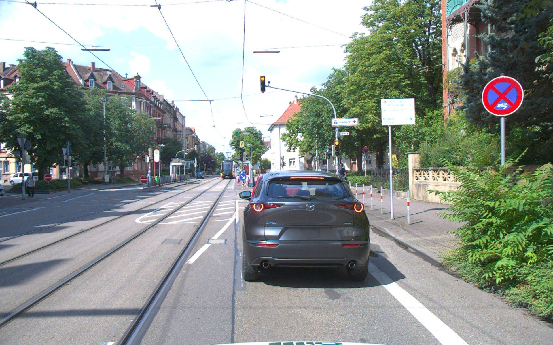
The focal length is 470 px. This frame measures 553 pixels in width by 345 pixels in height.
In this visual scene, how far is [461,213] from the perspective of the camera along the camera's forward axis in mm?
7052

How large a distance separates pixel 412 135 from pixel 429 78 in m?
15.7

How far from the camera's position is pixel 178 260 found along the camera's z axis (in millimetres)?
7991

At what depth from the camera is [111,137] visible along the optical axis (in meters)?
56.0

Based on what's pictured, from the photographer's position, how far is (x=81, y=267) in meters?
7.63

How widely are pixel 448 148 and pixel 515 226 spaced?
12284mm

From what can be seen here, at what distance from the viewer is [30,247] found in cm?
994

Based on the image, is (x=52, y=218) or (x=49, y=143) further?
(x=49, y=143)

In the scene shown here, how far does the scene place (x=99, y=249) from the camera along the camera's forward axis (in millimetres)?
9330

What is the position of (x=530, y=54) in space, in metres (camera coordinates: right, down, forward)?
(5.67, -2.51, 10.57)

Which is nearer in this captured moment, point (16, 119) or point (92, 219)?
point (92, 219)

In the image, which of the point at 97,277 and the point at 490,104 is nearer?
the point at 97,277

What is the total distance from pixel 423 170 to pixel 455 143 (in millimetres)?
2403

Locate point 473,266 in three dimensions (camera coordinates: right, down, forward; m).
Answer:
(2.89, 1.39, 7.00)

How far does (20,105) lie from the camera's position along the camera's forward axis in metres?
42.5

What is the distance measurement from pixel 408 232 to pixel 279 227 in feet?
21.6

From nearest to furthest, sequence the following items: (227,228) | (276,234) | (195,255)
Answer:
1. (276,234)
2. (195,255)
3. (227,228)

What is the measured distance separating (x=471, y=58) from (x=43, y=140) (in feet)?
155

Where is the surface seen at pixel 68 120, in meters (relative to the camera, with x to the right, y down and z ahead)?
(-20.31, -4.45, 44.40)

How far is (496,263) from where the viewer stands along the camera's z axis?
6.05 metres

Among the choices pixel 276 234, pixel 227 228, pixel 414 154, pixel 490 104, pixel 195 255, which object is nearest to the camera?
pixel 276 234

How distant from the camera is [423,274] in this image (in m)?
7.23

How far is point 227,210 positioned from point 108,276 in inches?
439
